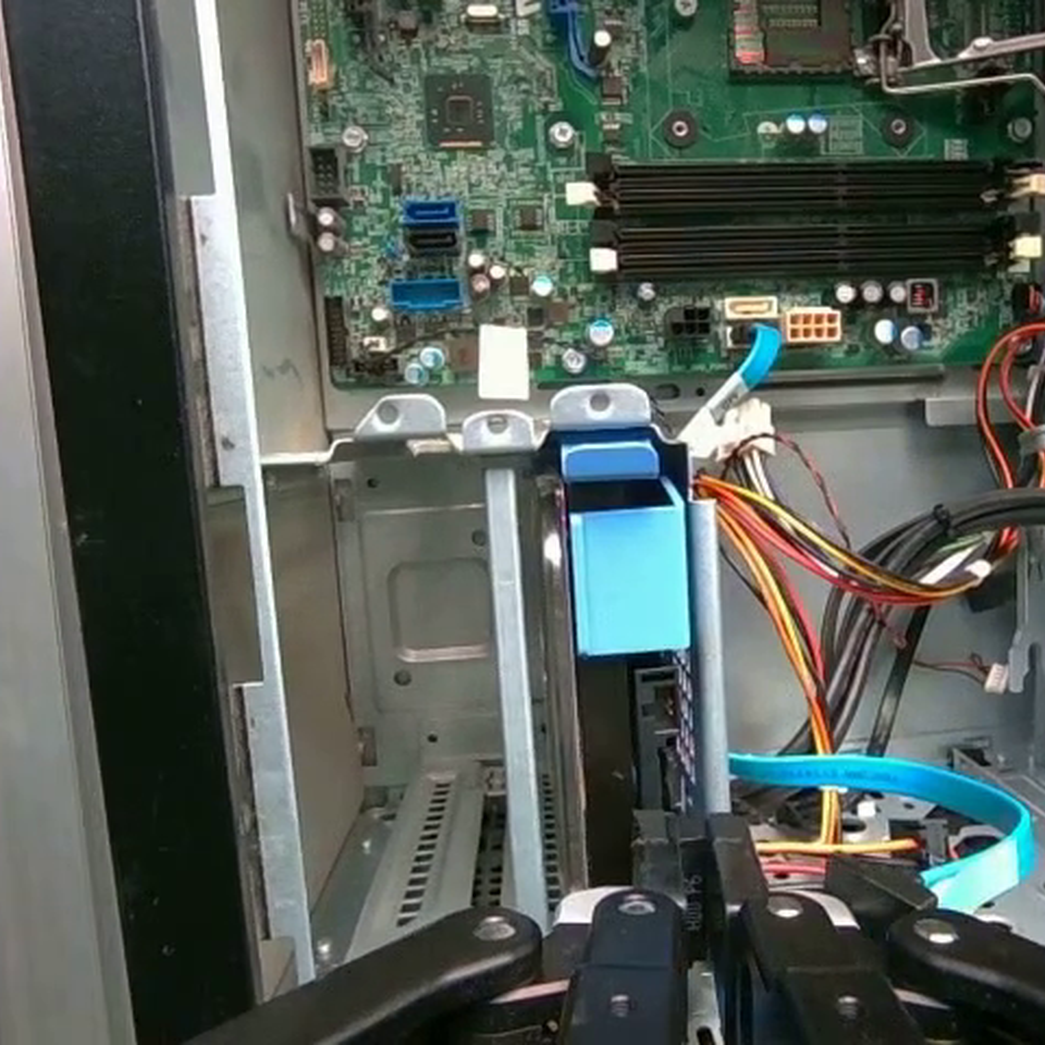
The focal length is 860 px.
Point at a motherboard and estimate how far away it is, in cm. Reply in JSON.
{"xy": [621, 183], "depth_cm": 27.9}
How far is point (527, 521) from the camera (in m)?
0.163
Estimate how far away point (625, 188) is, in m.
0.279
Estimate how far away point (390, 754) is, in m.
0.308
